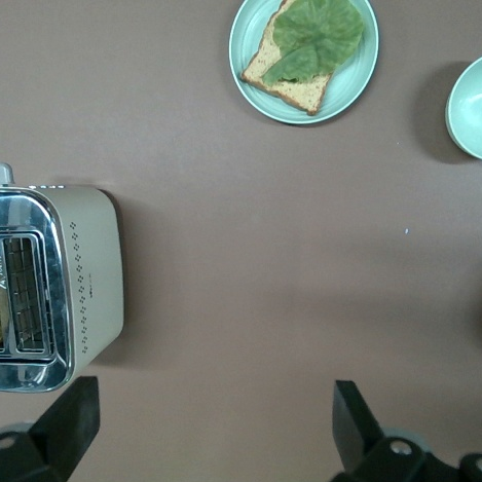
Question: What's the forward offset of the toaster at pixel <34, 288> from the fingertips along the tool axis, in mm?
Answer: 330 millimetres.

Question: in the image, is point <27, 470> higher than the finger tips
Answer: No.

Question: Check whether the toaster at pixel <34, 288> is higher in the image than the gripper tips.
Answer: Yes.

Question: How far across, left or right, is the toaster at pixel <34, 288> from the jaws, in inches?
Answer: Left: 9.8 inches.

